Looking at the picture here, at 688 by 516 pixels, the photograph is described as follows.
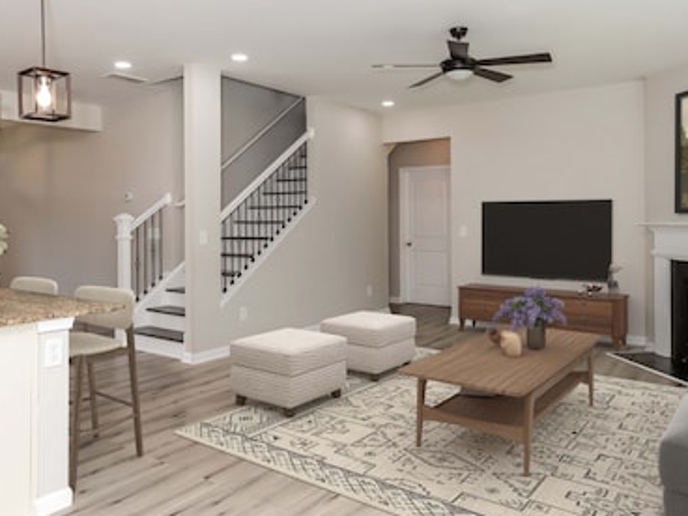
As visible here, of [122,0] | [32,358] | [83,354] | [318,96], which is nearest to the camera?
[32,358]

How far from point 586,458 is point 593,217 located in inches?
151

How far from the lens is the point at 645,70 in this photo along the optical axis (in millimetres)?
5778

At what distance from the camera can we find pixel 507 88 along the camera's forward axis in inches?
261

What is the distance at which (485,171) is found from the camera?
7.37 meters

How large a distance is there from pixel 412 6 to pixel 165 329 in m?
4.14

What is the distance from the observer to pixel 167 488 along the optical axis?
306 cm

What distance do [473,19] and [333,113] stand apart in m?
3.27

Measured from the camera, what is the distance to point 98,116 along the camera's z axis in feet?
24.1

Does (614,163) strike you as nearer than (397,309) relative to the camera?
Yes

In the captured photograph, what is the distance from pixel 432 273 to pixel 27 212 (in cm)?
597

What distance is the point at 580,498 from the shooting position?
2.99 m

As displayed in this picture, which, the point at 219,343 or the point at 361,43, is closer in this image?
the point at 361,43

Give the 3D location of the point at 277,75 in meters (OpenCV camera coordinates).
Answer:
(-0.68, -1.86, 5.97)

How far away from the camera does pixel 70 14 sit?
4.07 metres

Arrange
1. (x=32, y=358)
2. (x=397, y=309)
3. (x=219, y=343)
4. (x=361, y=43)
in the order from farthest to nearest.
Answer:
(x=397, y=309)
(x=219, y=343)
(x=361, y=43)
(x=32, y=358)

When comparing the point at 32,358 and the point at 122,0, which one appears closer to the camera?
the point at 32,358

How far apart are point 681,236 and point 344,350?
3.39 m

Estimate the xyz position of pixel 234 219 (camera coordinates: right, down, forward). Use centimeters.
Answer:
(-130, -47, 707)

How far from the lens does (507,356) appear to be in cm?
381

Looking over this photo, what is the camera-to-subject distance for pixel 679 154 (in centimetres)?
569

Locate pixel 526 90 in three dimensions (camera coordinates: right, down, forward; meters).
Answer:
(2.05, -1.89, 6.67)

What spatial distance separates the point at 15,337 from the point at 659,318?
5.56 m
